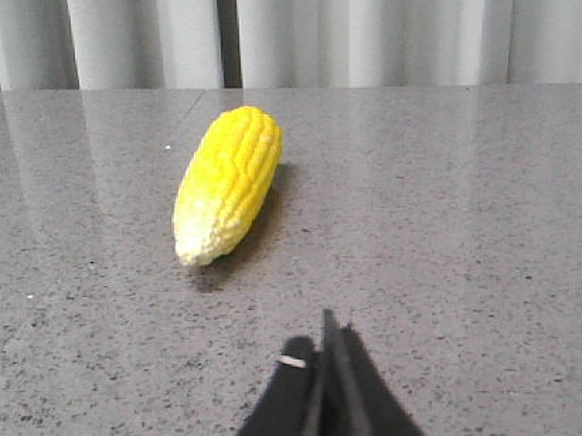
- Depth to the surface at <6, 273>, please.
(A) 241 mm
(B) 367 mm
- B
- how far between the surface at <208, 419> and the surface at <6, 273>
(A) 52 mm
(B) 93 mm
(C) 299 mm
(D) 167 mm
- D
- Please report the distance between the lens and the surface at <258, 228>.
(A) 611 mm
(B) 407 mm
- B
